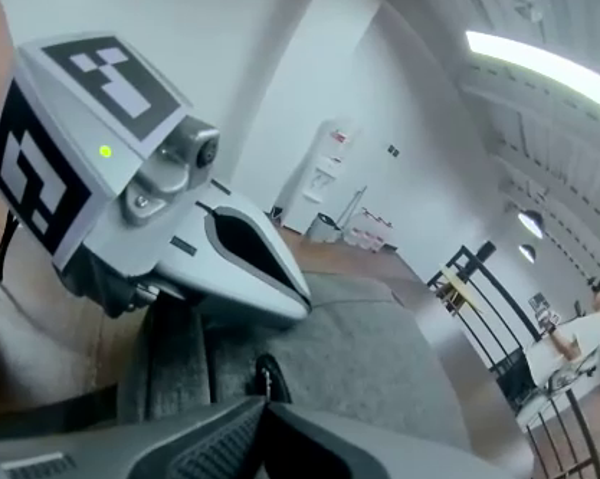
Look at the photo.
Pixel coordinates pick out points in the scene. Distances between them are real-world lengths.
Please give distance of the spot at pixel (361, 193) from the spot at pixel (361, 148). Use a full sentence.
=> distance from the spot at pixel (361, 193) to the spot at pixel (361, 148) is roughly 63.1 centimetres
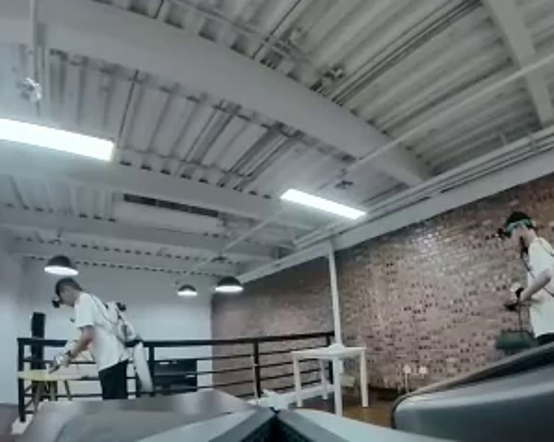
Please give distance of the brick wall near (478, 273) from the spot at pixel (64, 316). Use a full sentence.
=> distance from the brick wall near (478, 273) to the spot at pixel (64, 316) is roughly 763.5 centimetres
